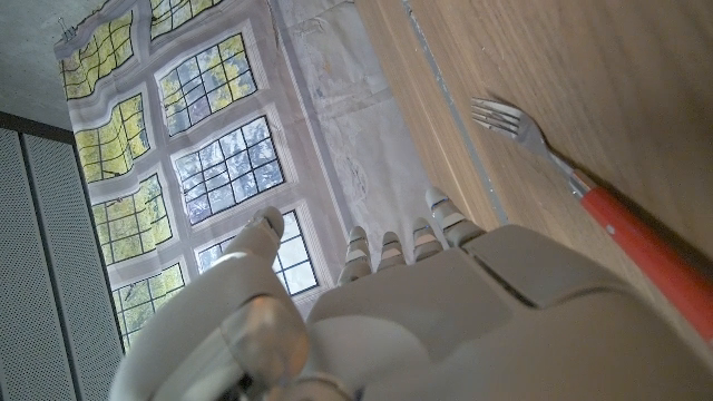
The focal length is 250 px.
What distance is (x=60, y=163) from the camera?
120.8 centimetres

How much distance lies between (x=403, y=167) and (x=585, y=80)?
1.391ft

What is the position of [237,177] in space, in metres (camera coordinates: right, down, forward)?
(-0.272, -0.065, 0.595)

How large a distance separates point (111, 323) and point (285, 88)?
1.249 meters

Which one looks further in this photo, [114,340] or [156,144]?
[114,340]

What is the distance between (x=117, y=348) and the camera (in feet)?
3.503

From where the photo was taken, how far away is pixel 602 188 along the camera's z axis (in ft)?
0.434

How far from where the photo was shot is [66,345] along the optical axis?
0.981 meters

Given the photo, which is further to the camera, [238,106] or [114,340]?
[114,340]

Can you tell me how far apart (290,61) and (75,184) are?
134.8cm

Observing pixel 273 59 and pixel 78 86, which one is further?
pixel 78 86

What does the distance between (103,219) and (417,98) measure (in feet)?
2.796

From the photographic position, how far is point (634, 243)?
11.6 centimetres

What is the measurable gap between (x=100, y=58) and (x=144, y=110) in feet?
0.863

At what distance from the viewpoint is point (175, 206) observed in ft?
2.067

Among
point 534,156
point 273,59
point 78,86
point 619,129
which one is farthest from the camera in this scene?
point 78,86

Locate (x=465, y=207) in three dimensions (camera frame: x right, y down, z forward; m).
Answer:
(0.173, 0.001, 0.375)

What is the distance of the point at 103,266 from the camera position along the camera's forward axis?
1147 millimetres

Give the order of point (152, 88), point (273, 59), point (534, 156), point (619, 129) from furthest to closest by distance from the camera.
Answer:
point (152, 88) > point (273, 59) > point (534, 156) > point (619, 129)

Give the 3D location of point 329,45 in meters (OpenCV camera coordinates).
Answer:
(-0.053, -0.358, 0.595)

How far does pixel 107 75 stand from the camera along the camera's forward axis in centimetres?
73.1

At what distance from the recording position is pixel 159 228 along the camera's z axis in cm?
64.5

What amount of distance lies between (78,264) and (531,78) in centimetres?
163.1
